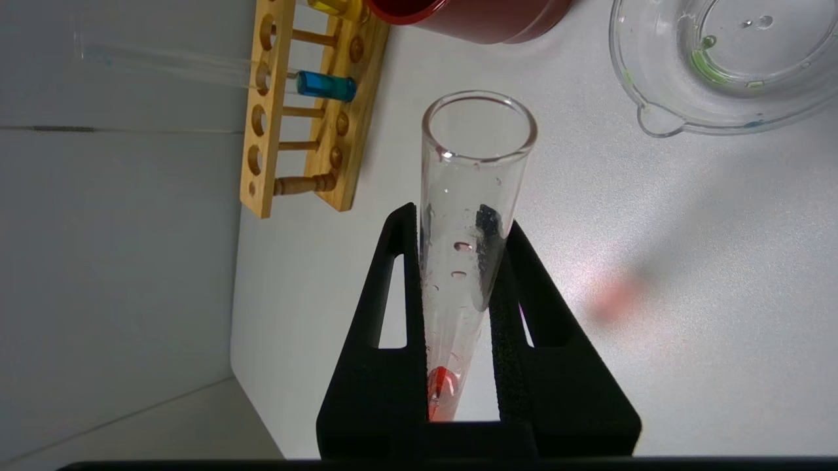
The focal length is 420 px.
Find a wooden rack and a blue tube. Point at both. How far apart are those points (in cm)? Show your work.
Wooden rack: pixel (353, 41), depth ≈ 33.0 cm
Blue tube: pixel (318, 86), depth ≈ 31.2 cm
Gap across the image ≈ 4.8 cm
Depth gap = 33.0 - 31.2 = 1.8 cm
Straight-line distance = √(gap across the image² + depth gap²) = √(4.8² + 1.8²) = 5.1 cm
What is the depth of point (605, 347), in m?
0.232
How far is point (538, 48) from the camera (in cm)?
23.6
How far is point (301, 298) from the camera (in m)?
0.477
